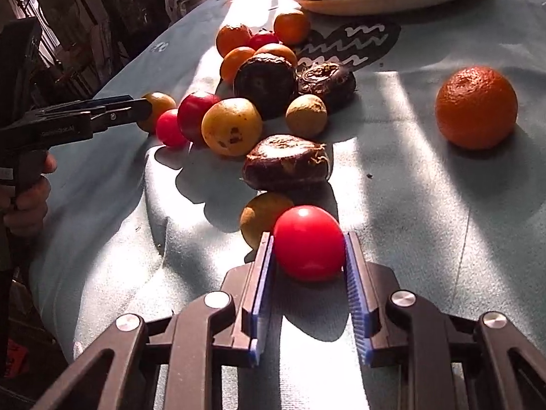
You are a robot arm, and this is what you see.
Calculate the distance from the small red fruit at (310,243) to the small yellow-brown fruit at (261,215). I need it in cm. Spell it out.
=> four centimetres
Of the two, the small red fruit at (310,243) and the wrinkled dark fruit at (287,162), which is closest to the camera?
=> the small red fruit
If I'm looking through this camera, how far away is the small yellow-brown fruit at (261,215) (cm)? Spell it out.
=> thirteen centimetres
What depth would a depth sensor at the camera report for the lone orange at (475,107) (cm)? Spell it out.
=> thirteen centimetres
